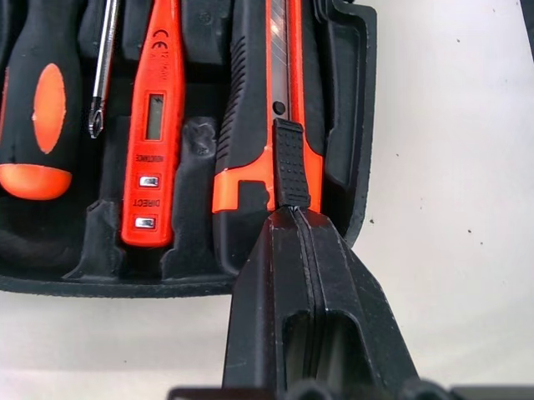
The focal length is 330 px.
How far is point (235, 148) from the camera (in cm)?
10.3
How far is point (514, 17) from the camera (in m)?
0.162
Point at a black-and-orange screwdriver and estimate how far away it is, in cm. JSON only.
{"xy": [37, 117], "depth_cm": 10.5}
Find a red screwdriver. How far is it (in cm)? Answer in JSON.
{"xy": [151, 124], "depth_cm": 11.3}
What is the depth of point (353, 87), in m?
0.119
